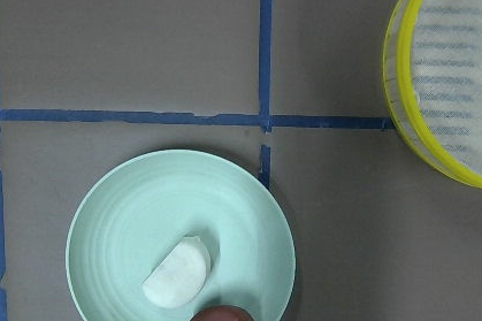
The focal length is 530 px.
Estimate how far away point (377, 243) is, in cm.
48.7
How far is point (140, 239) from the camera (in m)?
0.485
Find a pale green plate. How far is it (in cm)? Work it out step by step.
Position in the image: (163, 197)
Edges: (79, 311), (281, 211)
Size in the image = sqrt((281 - 79)**2 + (311 - 211)**2) = 225 px
Actual size ~ 19.8 cm
Distance = focal length * actual size / size in the image = 530 * 19.8 / 225 = 46.6 cm
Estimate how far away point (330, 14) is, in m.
0.460
